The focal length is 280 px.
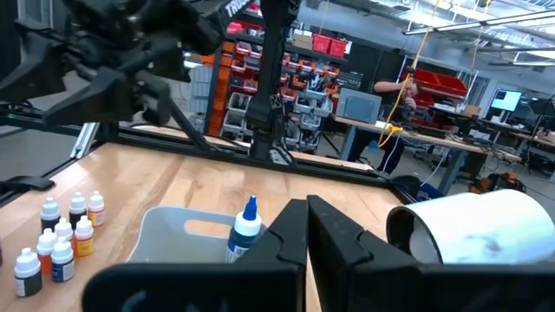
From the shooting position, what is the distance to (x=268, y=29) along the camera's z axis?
59.5 centimetres

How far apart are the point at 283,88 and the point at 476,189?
2.00 m

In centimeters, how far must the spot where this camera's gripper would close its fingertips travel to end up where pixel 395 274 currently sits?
6.7

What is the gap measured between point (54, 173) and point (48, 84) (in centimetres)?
25.2

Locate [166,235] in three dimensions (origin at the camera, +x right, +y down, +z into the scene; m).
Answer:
(-0.128, 0.087, 0.321)

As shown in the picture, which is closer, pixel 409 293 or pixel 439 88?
pixel 409 293

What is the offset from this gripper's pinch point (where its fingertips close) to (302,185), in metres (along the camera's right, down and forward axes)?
(0.044, 0.043, 0.555)

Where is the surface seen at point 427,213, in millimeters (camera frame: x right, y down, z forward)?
(168, 62, 317)

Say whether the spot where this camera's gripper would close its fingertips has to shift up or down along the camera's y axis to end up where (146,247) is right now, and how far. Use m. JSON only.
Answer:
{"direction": "down", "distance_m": 0.076}

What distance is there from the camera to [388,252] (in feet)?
0.21

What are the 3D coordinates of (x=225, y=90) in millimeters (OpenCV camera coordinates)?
(-457, -578, 2395)

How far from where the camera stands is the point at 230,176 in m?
0.62

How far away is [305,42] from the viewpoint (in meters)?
2.11

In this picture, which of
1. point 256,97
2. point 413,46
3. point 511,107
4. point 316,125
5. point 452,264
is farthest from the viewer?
point 413,46

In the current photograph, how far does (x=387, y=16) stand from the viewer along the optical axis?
14.248 ft

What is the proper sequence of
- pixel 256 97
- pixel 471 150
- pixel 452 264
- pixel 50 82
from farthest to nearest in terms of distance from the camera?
pixel 471 150 → pixel 256 97 → pixel 50 82 → pixel 452 264

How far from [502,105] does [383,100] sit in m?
2.20

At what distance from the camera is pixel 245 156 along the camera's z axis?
2.313 ft

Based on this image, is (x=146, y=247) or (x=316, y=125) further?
(x=316, y=125)

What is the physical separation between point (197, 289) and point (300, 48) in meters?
2.26

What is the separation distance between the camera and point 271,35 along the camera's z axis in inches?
23.51

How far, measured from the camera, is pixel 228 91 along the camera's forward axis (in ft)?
7.81

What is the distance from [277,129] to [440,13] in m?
4.74

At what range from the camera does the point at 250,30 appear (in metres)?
2.20

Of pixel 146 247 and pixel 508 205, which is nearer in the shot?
pixel 146 247

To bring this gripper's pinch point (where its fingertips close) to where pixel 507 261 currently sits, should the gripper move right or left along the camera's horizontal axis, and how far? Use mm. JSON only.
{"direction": "right", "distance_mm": 231}

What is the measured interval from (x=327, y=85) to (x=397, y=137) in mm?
808
